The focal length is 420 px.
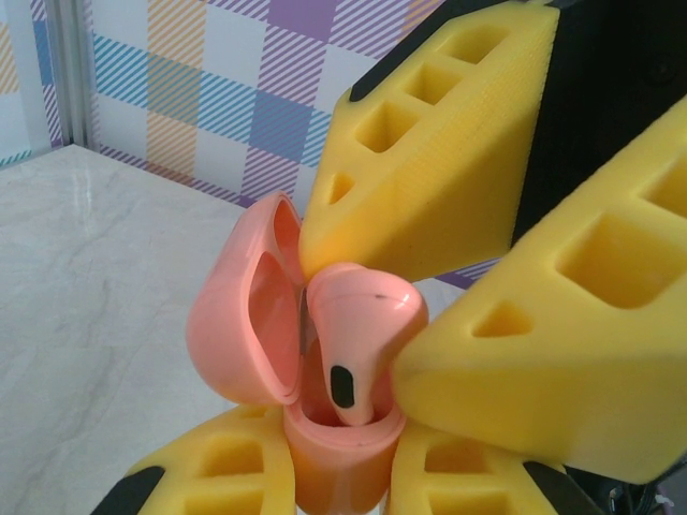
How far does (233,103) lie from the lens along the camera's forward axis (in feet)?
2.082

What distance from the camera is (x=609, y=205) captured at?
0.166ft

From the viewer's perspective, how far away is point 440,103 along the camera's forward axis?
0.073 m

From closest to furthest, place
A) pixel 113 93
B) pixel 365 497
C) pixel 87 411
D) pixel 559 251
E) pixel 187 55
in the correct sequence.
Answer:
pixel 559 251
pixel 365 497
pixel 87 411
pixel 187 55
pixel 113 93

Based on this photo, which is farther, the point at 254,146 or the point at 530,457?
the point at 254,146

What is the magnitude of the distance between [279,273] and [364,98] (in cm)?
3.8

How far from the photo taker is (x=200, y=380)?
38.9 centimetres

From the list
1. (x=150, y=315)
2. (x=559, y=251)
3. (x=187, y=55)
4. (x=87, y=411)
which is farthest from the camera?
(x=187, y=55)

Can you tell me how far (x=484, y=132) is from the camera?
7.7cm

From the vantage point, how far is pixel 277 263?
0.079 metres

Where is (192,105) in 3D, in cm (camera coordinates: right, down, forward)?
(-22.5, -23.8, 65.2)

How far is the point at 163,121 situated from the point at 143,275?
0.317 m

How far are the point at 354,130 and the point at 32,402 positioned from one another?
380 mm

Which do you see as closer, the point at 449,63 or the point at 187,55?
the point at 449,63

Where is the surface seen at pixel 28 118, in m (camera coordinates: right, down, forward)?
(-0.462, -0.210, 0.623)

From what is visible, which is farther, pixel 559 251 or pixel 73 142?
pixel 73 142

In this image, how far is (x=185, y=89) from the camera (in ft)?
2.104

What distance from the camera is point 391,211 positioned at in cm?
7.4

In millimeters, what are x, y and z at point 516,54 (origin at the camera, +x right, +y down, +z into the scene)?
(31, -35, 72)

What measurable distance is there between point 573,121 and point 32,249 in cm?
54.0

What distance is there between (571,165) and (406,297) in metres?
0.071

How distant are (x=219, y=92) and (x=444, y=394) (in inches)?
26.24

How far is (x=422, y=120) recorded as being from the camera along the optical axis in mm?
72
